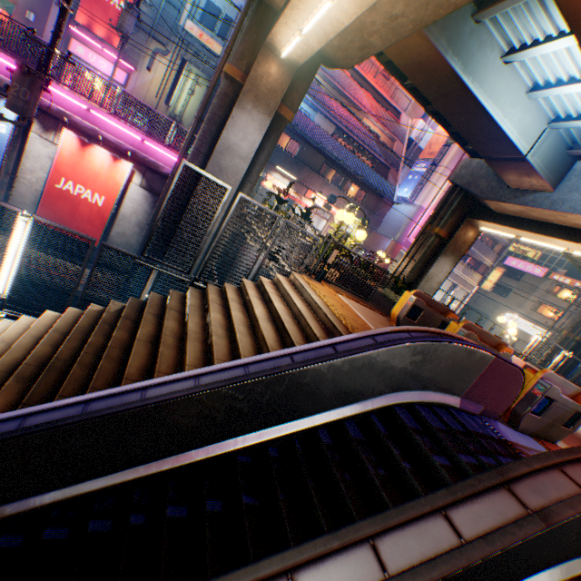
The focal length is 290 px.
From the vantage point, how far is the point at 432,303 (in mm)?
8492

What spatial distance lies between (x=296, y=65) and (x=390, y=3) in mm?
5154

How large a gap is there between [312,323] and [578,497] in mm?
3818

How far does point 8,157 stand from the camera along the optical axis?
40.9 feet

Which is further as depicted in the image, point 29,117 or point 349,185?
point 349,185

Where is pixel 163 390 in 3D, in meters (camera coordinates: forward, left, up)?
(3.16, 1.38, -1.09)

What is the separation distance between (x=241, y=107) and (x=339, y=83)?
21.1 meters

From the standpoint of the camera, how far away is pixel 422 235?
61.1 feet

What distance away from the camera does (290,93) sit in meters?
12.4

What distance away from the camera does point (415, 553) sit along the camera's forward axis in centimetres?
183

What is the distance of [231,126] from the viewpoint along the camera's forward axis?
39.3ft

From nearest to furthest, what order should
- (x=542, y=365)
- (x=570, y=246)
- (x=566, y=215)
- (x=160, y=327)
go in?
(x=160, y=327) → (x=566, y=215) → (x=570, y=246) → (x=542, y=365)

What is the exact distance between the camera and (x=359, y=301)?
9.02 metres

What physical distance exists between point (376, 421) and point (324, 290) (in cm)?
418

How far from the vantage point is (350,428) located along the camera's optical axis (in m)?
3.75

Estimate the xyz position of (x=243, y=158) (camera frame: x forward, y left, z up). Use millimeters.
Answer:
(12578, 2024, 5719)

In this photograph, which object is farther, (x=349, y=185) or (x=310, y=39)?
(x=349, y=185)

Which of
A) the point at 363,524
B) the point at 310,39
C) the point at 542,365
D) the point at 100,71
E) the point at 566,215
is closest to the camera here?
the point at 363,524

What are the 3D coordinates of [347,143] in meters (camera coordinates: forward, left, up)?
(28.89, -5.64, 14.58)

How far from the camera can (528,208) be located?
43.4 feet

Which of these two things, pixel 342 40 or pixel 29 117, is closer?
pixel 342 40

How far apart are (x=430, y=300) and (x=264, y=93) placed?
10.3 m

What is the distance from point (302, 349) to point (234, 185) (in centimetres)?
1104
